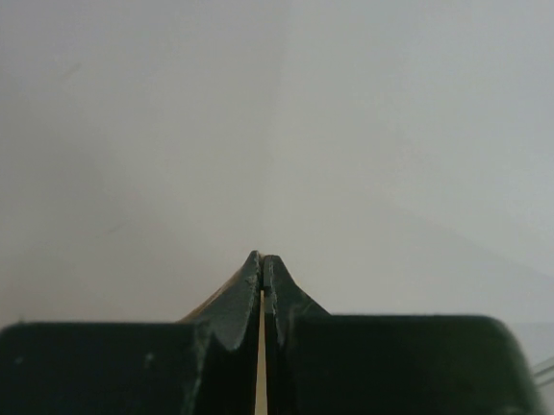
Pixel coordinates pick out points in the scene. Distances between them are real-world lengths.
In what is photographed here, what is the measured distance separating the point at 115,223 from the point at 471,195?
39.6 cm

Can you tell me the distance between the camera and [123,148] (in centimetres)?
32.9

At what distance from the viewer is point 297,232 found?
0.425 meters

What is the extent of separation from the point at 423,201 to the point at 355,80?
17.5cm

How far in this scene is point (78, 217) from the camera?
1.169 feet

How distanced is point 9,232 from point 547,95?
21.52 inches

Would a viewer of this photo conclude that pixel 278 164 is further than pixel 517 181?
No

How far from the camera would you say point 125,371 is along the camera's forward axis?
0.101 feet

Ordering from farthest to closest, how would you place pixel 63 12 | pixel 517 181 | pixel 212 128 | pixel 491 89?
pixel 517 181 > pixel 491 89 > pixel 212 128 > pixel 63 12

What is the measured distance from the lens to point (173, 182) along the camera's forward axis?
0.358m

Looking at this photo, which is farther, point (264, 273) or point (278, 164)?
point (278, 164)

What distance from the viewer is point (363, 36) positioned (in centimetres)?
31.6

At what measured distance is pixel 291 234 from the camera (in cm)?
42.5

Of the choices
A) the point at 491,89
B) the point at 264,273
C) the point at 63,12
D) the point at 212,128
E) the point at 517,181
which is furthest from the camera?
the point at 517,181

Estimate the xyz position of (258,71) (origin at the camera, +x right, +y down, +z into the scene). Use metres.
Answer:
(-0.016, -0.113, 0.316)

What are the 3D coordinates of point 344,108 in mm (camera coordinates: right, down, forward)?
(62, -91, 349)

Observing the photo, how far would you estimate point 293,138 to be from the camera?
35.7 centimetres

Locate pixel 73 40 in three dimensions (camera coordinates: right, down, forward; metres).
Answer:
(-0.150, -0.123, 0.277)

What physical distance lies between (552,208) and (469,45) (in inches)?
10.93

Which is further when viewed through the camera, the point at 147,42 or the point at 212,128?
the point at 212,128

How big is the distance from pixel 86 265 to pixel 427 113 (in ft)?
1.243

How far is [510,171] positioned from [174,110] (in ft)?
1.228

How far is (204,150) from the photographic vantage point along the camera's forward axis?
1.137 ft
